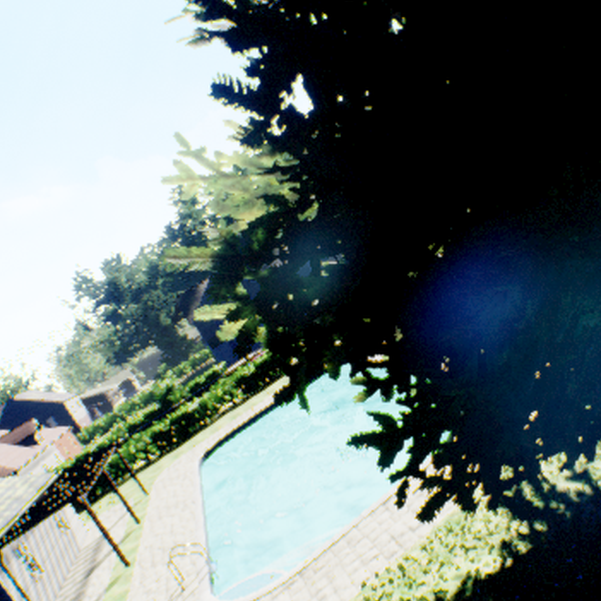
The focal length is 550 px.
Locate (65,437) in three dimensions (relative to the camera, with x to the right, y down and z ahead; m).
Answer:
(-29.45, 17.59, 76.81)

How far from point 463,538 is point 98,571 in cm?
1751

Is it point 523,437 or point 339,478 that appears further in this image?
point 339,478

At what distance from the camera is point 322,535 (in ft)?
59.0

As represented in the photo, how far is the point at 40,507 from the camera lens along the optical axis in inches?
929

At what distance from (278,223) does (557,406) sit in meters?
3.75

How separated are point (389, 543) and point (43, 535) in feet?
62.0

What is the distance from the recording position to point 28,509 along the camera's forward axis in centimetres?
2408

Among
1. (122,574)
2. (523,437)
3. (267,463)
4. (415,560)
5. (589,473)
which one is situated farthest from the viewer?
(267,463)

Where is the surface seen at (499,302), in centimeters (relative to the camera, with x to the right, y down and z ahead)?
(249, 3, 653)

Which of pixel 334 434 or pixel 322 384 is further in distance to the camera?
pixel 322 384

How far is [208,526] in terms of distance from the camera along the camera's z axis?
21.0m

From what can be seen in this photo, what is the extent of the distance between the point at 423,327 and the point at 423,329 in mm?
21

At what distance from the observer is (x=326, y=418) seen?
1322 inches

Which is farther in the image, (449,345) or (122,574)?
(122,574)

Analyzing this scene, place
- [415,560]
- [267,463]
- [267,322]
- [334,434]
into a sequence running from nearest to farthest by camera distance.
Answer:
[267,322] → [415,560] → [334,434] → [267,463]

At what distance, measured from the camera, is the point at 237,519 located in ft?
89.2

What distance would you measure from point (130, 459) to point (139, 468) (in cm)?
106

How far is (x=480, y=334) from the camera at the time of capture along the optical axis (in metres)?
7.82

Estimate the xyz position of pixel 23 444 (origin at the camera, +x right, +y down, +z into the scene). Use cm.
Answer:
(-3024, 1599, 6732)

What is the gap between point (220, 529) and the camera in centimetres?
2316

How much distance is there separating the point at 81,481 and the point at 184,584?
28.2 feet

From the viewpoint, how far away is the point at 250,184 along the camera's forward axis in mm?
9236
